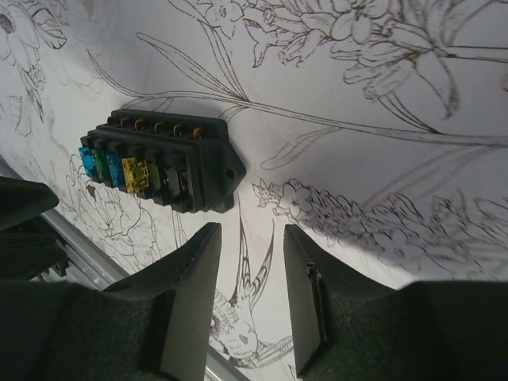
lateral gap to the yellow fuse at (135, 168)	2 inches to the left
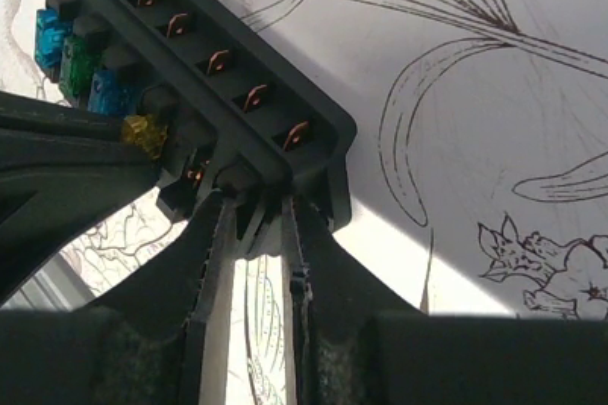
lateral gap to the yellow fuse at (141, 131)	1 inch to the left
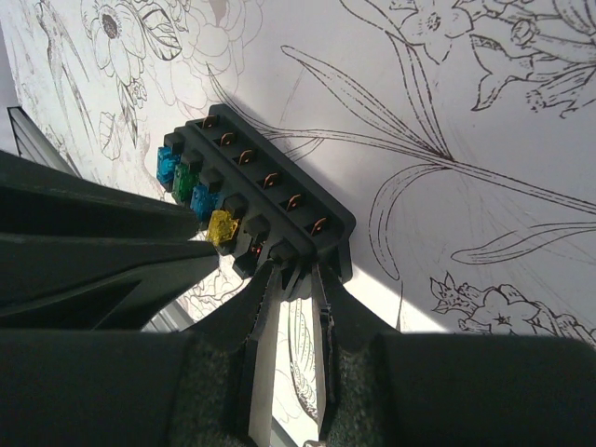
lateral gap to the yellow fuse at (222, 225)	1 inch to the left
